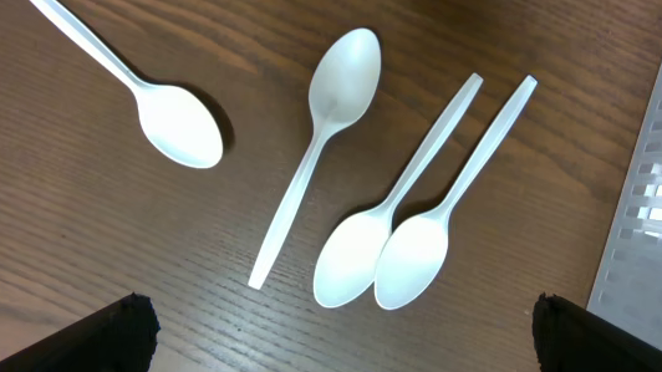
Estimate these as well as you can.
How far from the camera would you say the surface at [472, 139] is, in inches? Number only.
9.8
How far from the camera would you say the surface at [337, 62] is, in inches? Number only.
9.2
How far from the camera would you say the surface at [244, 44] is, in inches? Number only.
9.7
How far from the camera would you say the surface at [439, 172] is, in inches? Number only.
9.8
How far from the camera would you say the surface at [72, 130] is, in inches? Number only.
9.8
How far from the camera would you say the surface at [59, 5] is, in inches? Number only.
9.7
